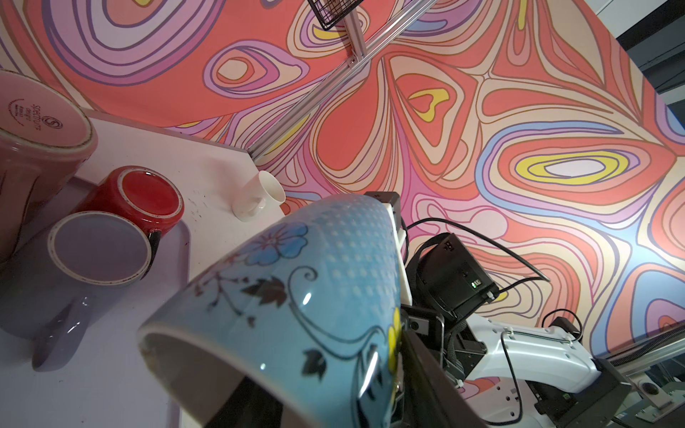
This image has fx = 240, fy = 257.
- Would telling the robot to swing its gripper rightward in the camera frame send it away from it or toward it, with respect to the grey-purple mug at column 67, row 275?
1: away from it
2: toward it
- 1
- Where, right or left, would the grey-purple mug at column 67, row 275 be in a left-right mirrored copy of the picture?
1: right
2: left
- 1
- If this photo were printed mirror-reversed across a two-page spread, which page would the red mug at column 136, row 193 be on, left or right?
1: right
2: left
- 1
